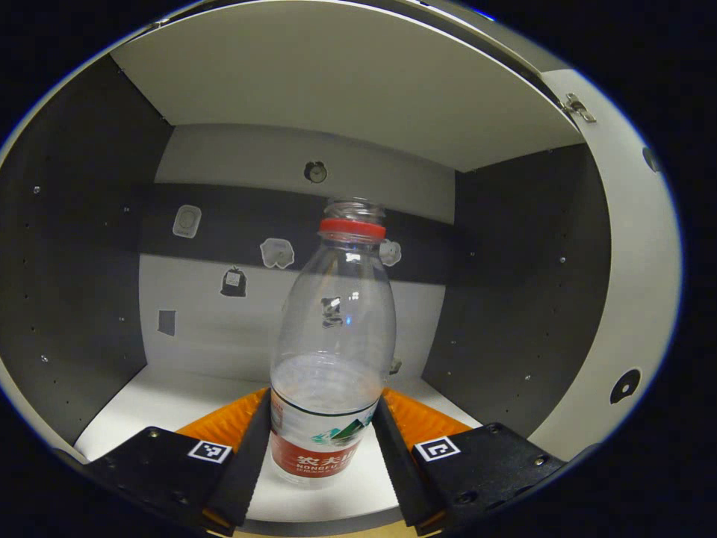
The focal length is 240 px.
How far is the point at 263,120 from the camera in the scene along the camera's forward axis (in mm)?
258

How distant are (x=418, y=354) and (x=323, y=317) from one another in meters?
0.36

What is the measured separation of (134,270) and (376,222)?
33.1cm

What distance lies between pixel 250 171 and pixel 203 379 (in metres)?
0.35

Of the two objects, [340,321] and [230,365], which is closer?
[340,321]

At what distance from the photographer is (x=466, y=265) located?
0.35m

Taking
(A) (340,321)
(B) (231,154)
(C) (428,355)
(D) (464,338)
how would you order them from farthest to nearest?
(C) (428,355), (D) (464,338), (B) (231,154), (A) (340,321)

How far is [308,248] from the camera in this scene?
30.9 centimetres

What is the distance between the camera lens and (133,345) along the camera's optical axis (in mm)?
203

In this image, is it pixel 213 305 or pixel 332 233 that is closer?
pixel 332 233

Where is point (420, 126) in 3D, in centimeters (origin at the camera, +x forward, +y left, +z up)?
(25.4, -8.9, 20.8)

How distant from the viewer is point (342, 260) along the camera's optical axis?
3.71 inches

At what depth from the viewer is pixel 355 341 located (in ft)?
0.29

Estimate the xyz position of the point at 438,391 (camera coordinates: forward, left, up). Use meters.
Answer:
(0.351, -0.149, -0.237)

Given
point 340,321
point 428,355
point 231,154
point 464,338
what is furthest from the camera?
point 428,355

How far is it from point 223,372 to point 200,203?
283mm

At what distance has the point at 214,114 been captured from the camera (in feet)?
0.73

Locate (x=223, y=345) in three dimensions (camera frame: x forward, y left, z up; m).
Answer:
(0.284, 0.188, -0.125)

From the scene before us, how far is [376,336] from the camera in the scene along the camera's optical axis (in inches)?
3.69

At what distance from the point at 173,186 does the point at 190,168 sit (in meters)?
0.04

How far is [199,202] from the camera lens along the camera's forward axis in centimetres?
25.3

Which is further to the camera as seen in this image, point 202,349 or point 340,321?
point 202,349

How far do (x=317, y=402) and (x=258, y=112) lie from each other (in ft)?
1.17
